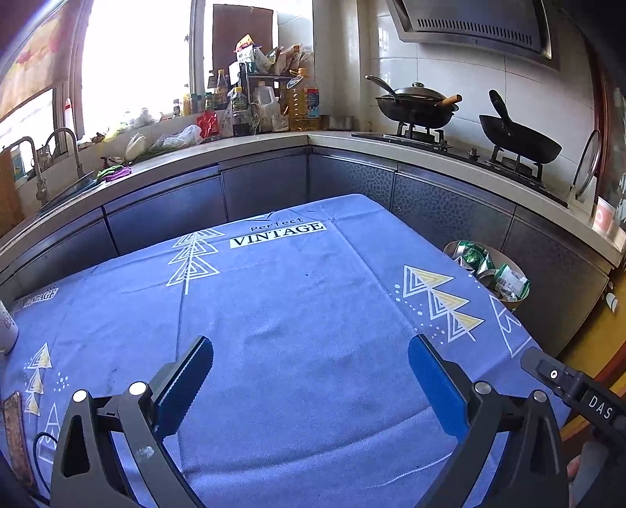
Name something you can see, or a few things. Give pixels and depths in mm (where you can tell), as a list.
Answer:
- dark kitchen counter [273,145]: 757 mm
- blue tablecloth [293,297]: 293 mm
- stove [456,152]
- white cup [6,328]
- sink [69,192]

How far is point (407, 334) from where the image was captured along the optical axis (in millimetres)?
243

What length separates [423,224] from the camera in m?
0.657

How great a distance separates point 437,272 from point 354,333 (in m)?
0.169

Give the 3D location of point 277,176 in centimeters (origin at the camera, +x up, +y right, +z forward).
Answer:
(34.2, -11.5, 83.2)

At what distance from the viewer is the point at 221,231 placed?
0.438m

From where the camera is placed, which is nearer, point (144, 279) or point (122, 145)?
point (144, 279)

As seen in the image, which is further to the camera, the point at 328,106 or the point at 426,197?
the point at 328,106

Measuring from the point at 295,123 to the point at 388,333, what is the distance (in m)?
1.071

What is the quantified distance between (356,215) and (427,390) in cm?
40.5

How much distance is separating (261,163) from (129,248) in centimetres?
51.5

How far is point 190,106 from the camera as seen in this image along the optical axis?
35.27 inches

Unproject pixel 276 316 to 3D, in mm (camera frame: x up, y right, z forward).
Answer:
(-54, -37, 270)

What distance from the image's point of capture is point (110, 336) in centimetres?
23.2

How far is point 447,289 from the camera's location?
0.959 ft

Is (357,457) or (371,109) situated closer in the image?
(357,457)

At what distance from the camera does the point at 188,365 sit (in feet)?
0.278

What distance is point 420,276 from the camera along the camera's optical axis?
0.317 meters
